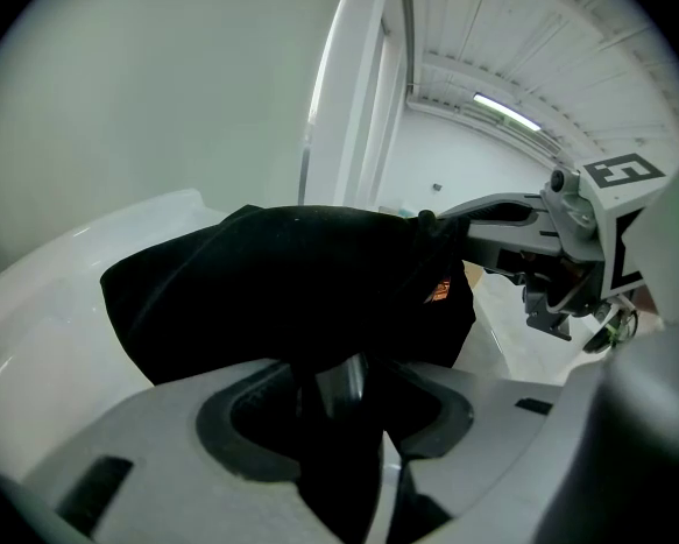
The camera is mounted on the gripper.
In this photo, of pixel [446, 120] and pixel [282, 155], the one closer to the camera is pixel [282, 155].
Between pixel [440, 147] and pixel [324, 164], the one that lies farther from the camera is pixel [440, 147].
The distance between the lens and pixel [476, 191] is 2.95 m.
